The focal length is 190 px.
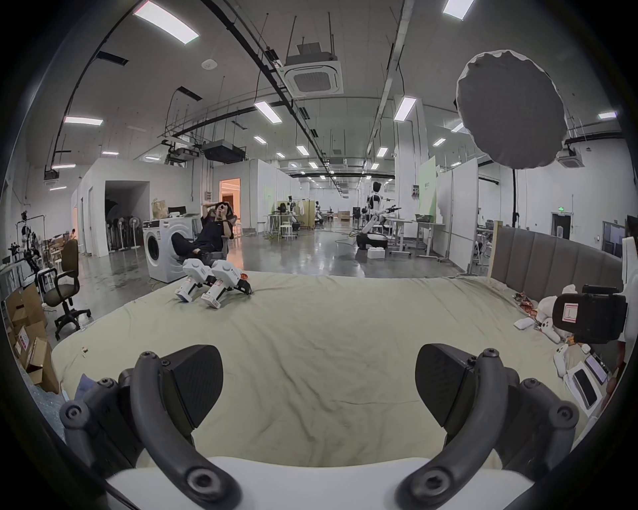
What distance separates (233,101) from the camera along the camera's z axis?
3794 mm

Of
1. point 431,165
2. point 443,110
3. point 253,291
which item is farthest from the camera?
point 443,110

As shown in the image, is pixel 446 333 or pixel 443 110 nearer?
pixel 446 333

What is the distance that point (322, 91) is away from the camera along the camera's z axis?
8.907 ft

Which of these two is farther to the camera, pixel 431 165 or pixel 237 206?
pixel 237 206

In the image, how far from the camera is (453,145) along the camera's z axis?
4.936 m

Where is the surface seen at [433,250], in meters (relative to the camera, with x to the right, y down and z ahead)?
(2.655, -0.114, 3.886)

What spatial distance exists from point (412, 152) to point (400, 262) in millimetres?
4161

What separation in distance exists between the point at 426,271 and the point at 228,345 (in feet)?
9.652

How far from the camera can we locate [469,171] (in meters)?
2.094

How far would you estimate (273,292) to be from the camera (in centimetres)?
84.6

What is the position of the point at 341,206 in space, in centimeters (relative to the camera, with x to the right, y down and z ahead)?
(83.7, -186.3, 691.4)

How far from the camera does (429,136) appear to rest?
16.330 ft

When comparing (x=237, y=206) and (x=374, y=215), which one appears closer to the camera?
(x=374, y=215)

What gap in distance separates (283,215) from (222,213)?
4.260 meters

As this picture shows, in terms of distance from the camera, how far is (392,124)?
17.029ft

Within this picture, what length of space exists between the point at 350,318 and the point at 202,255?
1.540 m

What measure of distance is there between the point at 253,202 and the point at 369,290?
665.1cm

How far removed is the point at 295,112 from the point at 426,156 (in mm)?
4342

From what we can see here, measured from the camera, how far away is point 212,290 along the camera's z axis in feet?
2.227

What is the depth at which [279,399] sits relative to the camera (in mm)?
304

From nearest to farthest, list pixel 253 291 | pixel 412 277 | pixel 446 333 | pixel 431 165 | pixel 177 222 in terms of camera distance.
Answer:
1. pixel 446 333
2. pixel 253 291
3. pixel 177 222
4. pixel 412 277
5. pixel 431 165

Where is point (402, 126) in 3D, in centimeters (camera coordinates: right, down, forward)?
(273.2, -426.0, 489.4)
